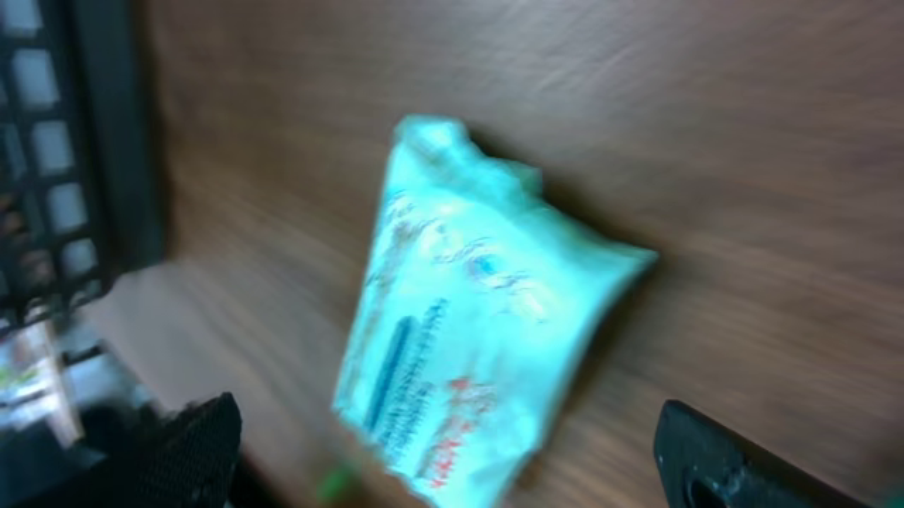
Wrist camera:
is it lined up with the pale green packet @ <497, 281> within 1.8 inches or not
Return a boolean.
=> True
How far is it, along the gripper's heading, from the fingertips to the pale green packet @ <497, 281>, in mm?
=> 35
